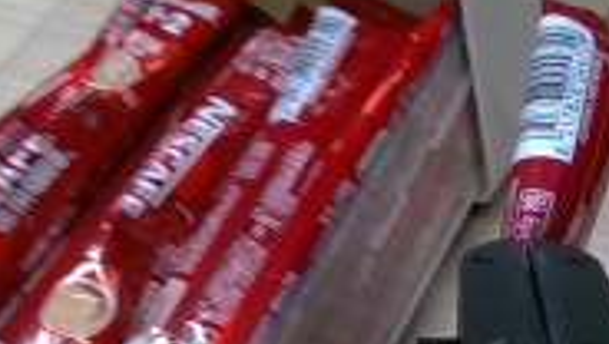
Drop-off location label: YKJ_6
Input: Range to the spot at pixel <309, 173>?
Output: 16.6 centimeters.
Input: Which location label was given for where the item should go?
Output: The item should go to the location labelled YKJ_6.
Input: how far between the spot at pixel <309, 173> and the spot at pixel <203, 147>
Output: 3.6 centimeters.
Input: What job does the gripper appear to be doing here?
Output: Handling packets at a box
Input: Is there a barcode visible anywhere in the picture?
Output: Yes, there is.
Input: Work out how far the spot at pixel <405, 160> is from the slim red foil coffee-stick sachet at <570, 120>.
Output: 5.6 centimeters.
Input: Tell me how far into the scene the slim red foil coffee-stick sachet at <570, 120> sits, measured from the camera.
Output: 11.9 centimeters.
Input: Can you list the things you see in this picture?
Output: There are several red sachets, an open box, a black gripper and a pale surface.
